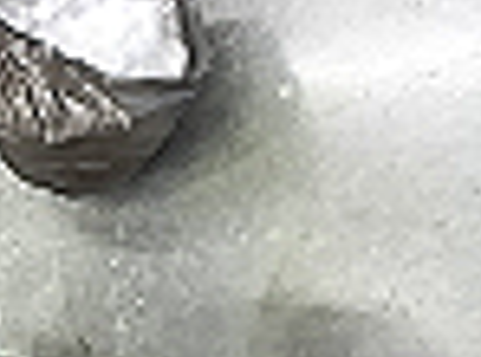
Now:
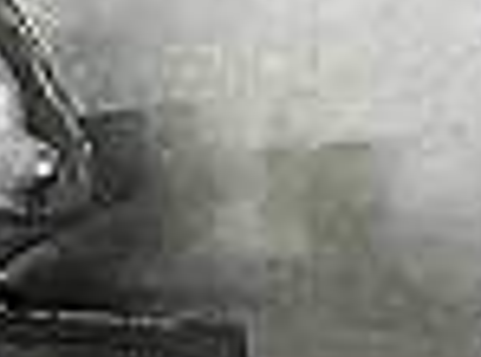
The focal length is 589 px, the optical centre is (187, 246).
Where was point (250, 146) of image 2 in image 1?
[249, 295]
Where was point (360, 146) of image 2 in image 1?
[332, 312]
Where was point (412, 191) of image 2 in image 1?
[366, 354]
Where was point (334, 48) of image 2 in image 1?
[321, 235]
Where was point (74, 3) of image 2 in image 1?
hidden
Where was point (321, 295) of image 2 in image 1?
out of view
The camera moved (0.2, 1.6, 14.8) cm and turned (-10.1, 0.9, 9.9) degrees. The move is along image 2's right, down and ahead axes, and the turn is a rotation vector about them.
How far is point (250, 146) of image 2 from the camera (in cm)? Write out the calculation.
Match in image 1: (249, 295)
Lens distortion: small
With the camera's turn undone = (249, 295) rotated by (10.1, -0.9, -9.9) degrees = (238, 181)
Disparity in y = 181 - 146 = 35 px
Pixels from centre = 181 - 246 = -65 px
Depth = (focal length * move down - pixels from centre * move ahead) / disparity = (589 * 1.6 - (-65) * 14.8) / 35 = (942.4 - (-962)) / 35 = 1904.4 / 35 = 54.4 cm
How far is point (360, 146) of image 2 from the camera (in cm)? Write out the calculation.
Match in image 1: (332, 312)
Lens distortion: small
With the camera's turn undone = (332, 312) rotated by (10.1, -0.9, -9.9) degrees = (322, 183)
Disparity in x = 322 - 360 = -38 px
Pixels from centre = 322 - 187 = 135 px
Depth = (focal length * move right - pixels from centre * move ahead) / disparity = (589 * 0.2 - 135 * 14.8) / (-38) = (117.8 - 1998) / (-38) = -1880.2 / (-38) = 49.5 cm
